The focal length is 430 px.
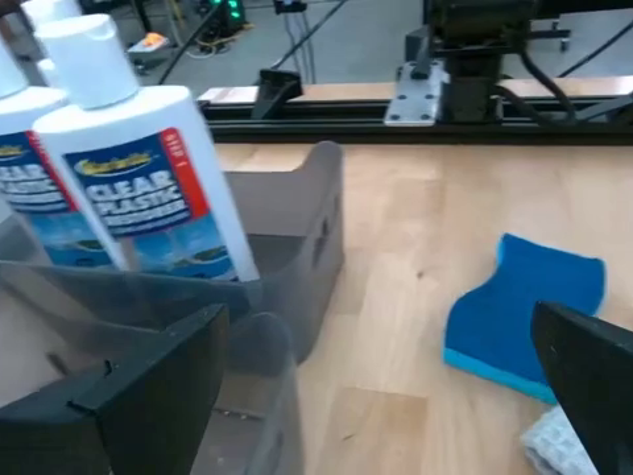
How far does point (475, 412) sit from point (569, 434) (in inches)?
1.80

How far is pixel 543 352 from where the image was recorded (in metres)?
0.10

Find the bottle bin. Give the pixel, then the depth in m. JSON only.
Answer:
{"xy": [309, 244], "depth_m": 0.218}

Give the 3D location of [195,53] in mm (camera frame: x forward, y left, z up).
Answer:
(3925, 1087, 1665)

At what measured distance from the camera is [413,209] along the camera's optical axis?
0.35 m

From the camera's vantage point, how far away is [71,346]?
26.5 cm

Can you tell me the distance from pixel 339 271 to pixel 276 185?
78 mm

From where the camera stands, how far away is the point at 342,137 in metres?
0.46

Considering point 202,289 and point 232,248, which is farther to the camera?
point 232,248

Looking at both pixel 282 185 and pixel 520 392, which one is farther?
pixel 282 185

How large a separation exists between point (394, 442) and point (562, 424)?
3.04 inches

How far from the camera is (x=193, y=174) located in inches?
8.03

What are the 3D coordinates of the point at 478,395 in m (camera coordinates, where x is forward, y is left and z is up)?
(0.219, -0.085, -0.083)

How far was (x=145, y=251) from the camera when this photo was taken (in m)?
0.22

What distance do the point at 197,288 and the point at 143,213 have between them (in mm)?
44

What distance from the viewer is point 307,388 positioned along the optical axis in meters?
0.24

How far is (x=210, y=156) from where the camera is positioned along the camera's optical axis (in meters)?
0.21

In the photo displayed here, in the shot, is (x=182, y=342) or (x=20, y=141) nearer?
(x=182, y=342)
